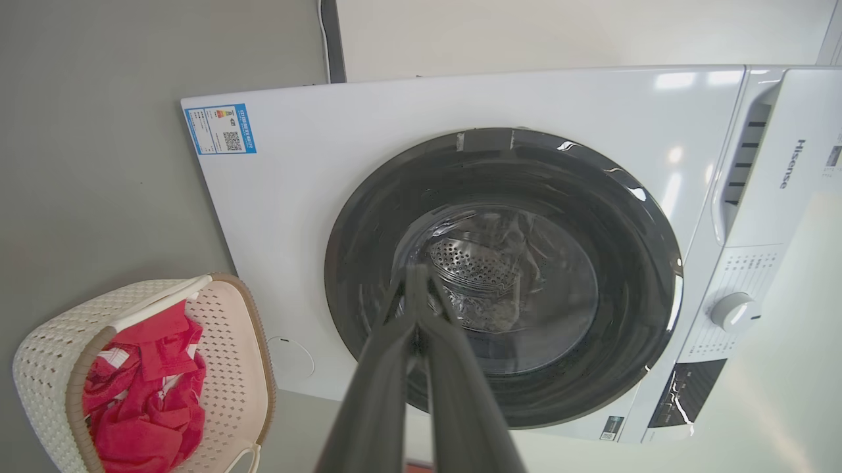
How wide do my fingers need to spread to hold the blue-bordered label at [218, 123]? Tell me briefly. 0.066 m or so.
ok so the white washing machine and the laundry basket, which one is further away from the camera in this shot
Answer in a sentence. The laundry basket is the more distant one.
